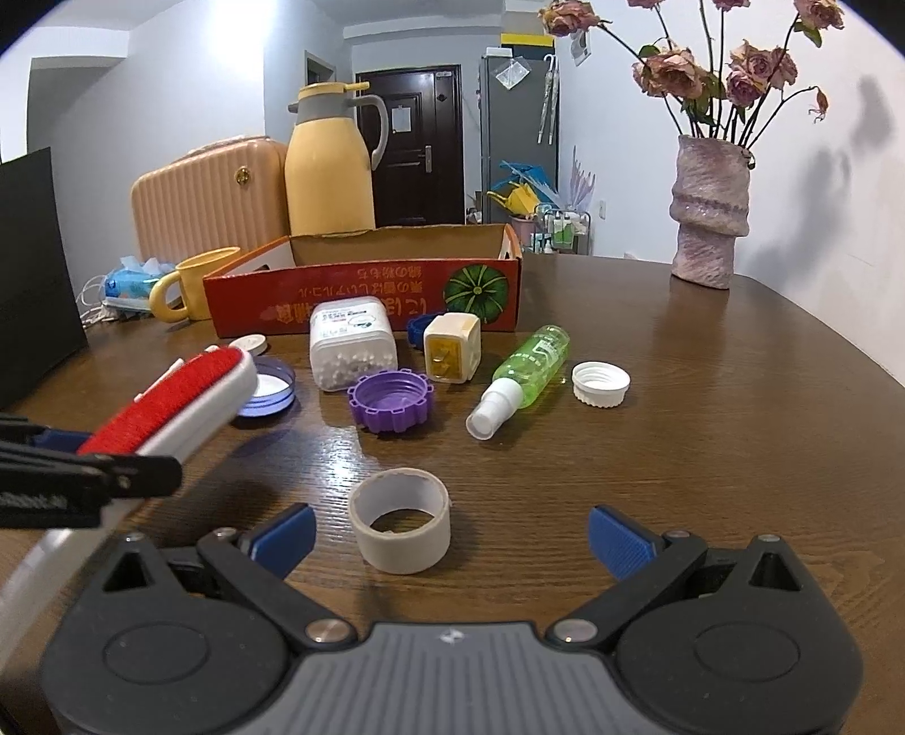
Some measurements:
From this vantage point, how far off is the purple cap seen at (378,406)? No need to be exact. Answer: 26 centimeters
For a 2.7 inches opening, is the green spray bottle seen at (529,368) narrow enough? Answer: yes
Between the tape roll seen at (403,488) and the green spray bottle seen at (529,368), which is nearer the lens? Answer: the tape roll
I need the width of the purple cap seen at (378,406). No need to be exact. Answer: 5 centimeters
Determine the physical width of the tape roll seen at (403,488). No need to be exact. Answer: 4 centimeters
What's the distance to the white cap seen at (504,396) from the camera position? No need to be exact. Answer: 25 centimeters
